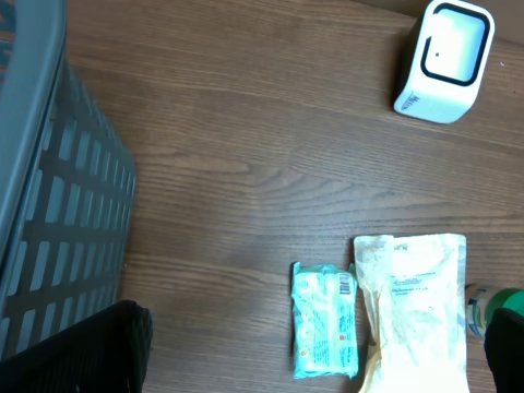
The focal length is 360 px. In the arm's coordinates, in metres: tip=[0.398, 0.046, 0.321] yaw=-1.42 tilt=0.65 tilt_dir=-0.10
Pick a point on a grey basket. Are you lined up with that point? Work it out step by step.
Grey basket: pixel (50, 165)
Going straight down, the gripper lands at: (262, 272)
Gap right in the picture ≈ -0.123 m
Gap up in the picture ≈ 0.063 m
Picture right, in the arm's axes = (cos(yaw), sin(yaw)) = (cos(-1.42), sin(-1.42)) = (0.150, -0.989)
Picture up, in the arm's axes = (-sin(yaw), cos(yaw)) = (0.989, 0.150)
Move = gap right × picture right + gap up × picture up = -0.123 × (0.150, -0.989) + 0.063 × (0.989, 0.150) = (0.044, 0.131) m
Target = tip + move = (0.398, 0.046) + (0.044, 0.131) = (0.442, 0.177) m
Distance to move = √(0.044² + 0.131²) = 0.138 m
Lined up (within 0.02 m)? 0.138 ≥ 0.02, so no
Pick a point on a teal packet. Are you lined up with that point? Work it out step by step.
Teal packet: pixel (325, 285)
Going straight down, the gripper lands at: (262, 272)
Gap right in the picture ≈ 0.071 m
Gap up in the picture ≈ -0.013 m
Picture right, in the arm's axes = (cos(yaw), sin(yaw)) = (cos(-1.42), sin(-1.42)) = (0.150, -0.989)
Picture up, in the arm's axes = (-sin(yaw), cos(yaw)) = (0.989, 0.150)
Move = gap right × picture right + gap up × picture up = 0.071 × (0.150, -0.989) + (-0.013) × (0.989, 0.150) = (-0.002, -0.072) m
Target = tip + move = (0.398, 0.046) + (-0.002, -0.072) = (0.396, -0.026) m
Distance to move = √((-0.002)² + (-0.072)²) = 0.072 m
Lined up (within 0.02 m)? 0.072 ≥ 0.02, so no
